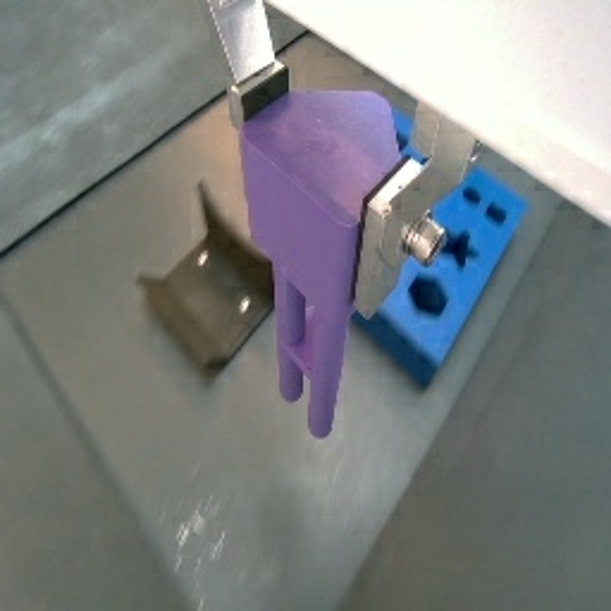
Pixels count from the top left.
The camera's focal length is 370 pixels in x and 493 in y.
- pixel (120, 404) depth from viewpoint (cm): 40
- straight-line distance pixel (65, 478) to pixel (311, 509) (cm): 22
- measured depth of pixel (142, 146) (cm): 55
